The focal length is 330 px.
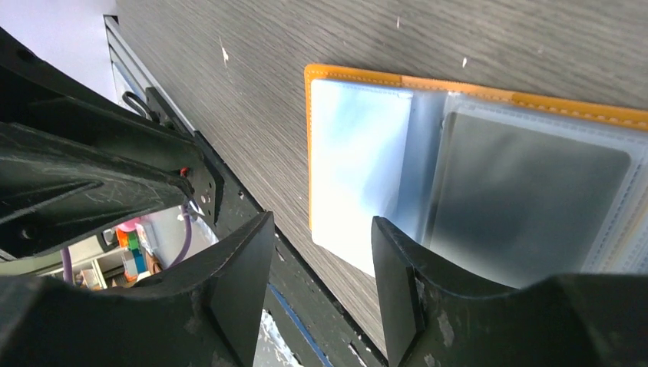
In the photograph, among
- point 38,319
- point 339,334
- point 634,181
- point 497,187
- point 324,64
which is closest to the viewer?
point 38,319

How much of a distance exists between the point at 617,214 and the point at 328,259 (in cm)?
16.3

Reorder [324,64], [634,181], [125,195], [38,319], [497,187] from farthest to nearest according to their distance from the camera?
[324,64] > [125,195] > [497,187] > [634,181] > [38,319]

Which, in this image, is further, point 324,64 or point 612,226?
point 324,64

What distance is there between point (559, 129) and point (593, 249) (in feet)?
0.123

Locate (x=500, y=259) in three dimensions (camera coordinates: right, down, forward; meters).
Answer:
(0.065, 0.028, 0.121)

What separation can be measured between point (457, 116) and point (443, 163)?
0.064 feet

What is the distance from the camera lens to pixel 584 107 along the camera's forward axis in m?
0.097

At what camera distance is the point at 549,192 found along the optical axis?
0.336ft

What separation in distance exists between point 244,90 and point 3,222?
0.529ft

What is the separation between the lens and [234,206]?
325 millimetres

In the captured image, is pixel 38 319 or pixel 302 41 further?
pixel 302 41

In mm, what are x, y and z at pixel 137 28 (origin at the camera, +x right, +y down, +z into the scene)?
(-236, -195, 416)

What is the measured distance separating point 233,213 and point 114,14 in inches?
16.54

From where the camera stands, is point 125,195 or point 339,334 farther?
point 339,334

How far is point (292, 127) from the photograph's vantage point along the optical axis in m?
0.217

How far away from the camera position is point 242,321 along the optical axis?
98mm

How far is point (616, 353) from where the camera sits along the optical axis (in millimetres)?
29

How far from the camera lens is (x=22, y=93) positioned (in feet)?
0.451

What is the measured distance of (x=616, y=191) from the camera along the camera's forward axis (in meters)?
0.090

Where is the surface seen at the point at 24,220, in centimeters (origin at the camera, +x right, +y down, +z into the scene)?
(-13.2, 1.6, 14.5)

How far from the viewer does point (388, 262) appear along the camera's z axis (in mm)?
107

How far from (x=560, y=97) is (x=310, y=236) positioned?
171mm
